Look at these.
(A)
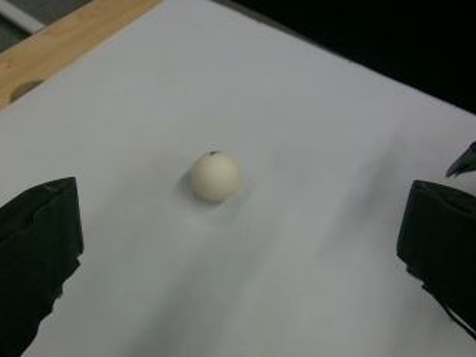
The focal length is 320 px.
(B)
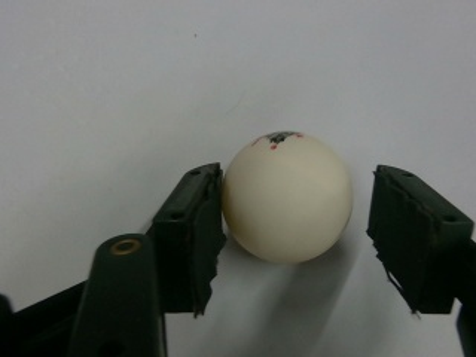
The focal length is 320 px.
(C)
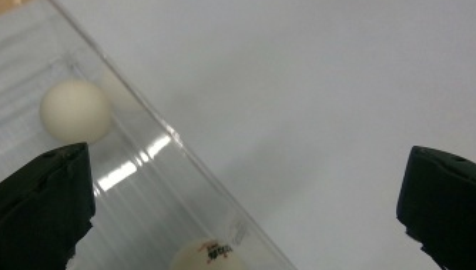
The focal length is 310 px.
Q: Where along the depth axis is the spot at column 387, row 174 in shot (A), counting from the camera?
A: 31.5 centimeters
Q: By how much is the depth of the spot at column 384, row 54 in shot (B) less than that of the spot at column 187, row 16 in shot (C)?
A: 10.5 centimeters
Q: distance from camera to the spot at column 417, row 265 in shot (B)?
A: 6.9 centimeters
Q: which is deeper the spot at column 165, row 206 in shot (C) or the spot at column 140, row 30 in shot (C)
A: The spot at column 140, row 30 in shot (C)
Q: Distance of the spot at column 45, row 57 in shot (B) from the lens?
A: 15.0 centimeters
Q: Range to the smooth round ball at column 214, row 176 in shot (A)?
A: 24.5 centimeters
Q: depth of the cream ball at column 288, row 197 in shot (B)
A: 8.1 centimeters
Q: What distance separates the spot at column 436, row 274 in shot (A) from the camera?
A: 8.0 centimeters
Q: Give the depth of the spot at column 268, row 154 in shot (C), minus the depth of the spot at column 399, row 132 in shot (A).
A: -13.1 centimeters
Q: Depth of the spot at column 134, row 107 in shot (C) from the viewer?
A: 21.6 centimeters
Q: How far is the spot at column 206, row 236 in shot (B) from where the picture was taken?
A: 7.7 centimeters
